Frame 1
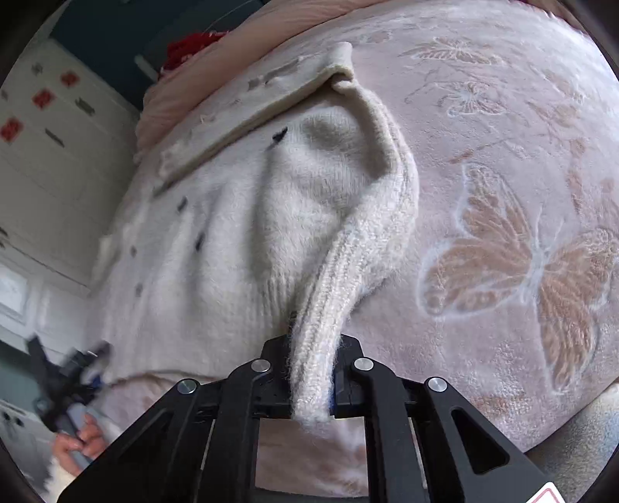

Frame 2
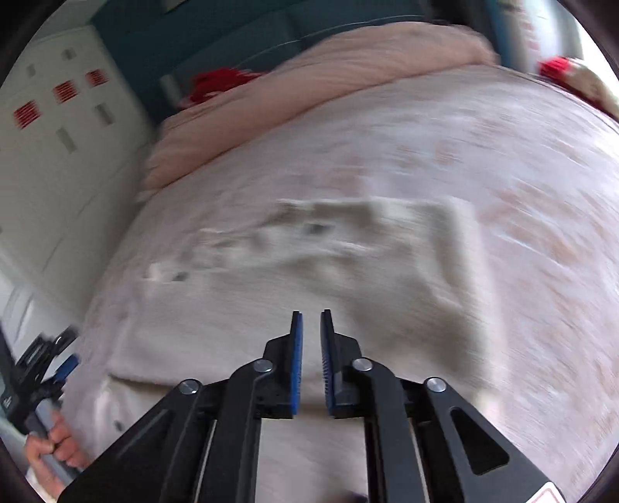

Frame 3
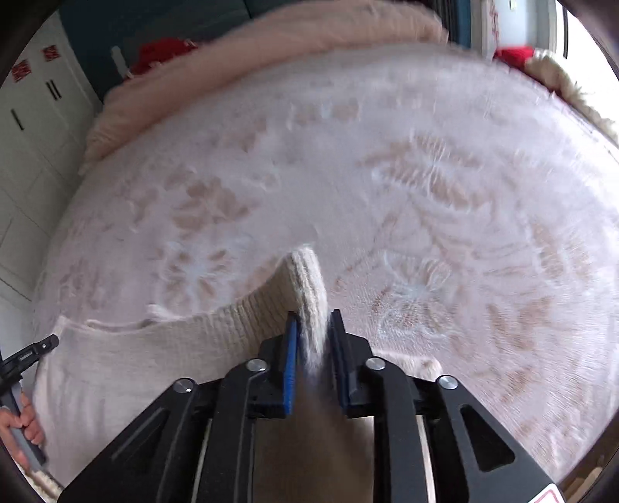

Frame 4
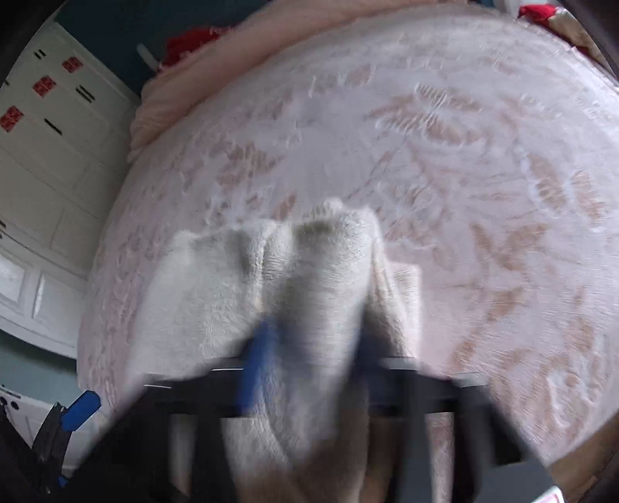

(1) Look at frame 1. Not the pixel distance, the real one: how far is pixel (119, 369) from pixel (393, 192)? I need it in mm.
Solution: 315
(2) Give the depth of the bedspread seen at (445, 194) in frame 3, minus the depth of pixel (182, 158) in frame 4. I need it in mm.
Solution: -268
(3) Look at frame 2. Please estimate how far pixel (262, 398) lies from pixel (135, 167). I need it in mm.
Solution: 1858
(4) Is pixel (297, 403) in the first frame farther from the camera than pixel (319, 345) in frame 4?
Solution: no
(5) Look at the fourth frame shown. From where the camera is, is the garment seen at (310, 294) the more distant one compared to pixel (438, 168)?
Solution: no
